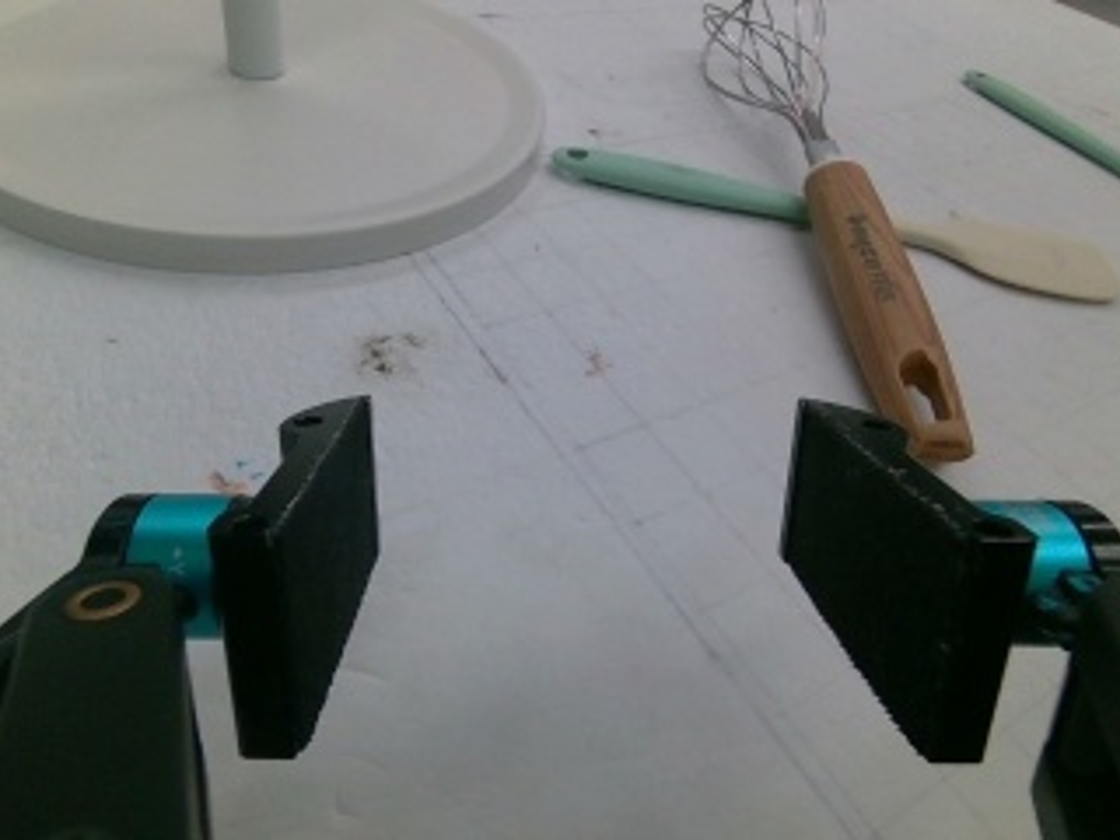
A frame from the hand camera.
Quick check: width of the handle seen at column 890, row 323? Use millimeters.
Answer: about 24mm
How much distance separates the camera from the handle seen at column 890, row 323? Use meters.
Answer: about 0.213m
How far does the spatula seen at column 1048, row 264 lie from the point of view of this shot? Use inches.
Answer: about 11.2in
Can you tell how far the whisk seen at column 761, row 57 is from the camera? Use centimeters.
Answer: about 39.2cm
